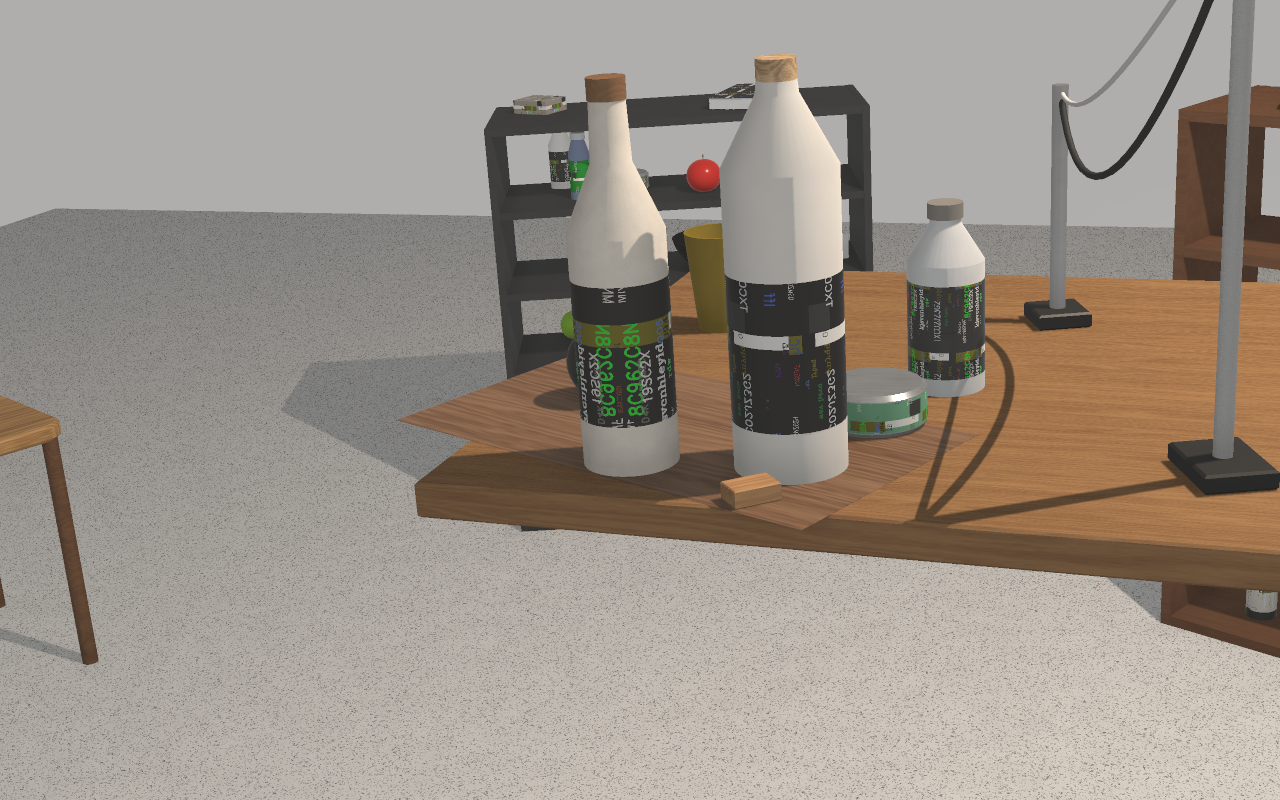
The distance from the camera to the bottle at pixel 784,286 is 4 feet.
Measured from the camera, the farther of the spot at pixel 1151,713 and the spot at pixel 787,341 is the spot at pixel 1151,713.
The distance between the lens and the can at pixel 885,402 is 4 feet.
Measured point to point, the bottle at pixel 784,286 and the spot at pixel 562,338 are 8 feet apart.
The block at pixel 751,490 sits 4 feet from the camera.
